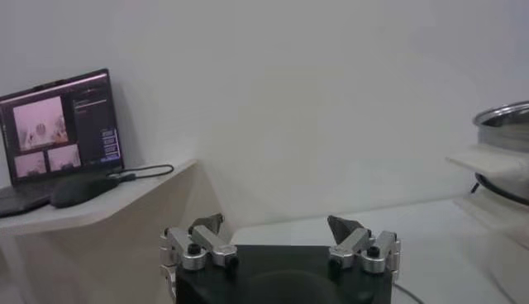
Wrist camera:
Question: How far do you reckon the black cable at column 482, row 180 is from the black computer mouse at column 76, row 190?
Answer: 22.2 in or so.

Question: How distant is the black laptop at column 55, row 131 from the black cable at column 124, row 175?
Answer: That's roughly 13.8 in.

